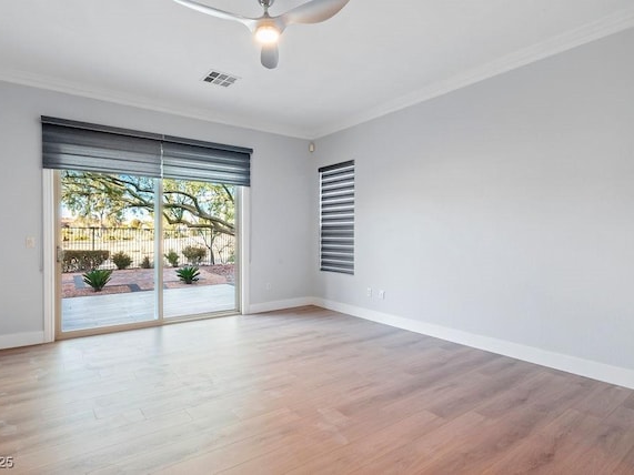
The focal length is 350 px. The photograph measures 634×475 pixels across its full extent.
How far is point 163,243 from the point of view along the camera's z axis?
4.59 metres

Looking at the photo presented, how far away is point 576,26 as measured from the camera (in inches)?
116

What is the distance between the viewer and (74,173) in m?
4.04

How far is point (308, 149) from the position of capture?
5.84 m

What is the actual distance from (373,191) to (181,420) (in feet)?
11.8

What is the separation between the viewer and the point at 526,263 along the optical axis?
3.38 m

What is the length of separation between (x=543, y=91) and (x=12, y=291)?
18.4 ft

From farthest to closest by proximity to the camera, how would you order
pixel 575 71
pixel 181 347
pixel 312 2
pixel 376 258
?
pixel 376 258
pixel 181 347
pixel 575 71
pixel 312 2

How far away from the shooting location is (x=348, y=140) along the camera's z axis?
5245 mm

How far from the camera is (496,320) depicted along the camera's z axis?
3.60 m

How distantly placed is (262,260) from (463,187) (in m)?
2.99

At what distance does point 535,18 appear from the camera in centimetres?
282

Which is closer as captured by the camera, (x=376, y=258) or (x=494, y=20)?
(x=494, y=20)

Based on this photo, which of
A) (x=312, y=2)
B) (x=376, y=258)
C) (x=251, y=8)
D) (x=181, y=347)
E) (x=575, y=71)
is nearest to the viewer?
(x=312, y=2)

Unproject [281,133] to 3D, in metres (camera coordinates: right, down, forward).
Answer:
(-0.56, -1.64, 5.52)

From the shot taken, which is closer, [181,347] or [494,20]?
[494,20]

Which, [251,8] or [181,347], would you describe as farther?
[181,347]

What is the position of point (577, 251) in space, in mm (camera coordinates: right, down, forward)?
(2229, 119, 3076)

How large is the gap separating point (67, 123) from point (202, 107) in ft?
5.16

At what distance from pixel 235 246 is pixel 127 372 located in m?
2.52

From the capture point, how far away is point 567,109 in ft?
10.3

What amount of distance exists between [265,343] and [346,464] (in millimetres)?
2107

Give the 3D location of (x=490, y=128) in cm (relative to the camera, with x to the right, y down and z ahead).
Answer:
(177, -112, 364)
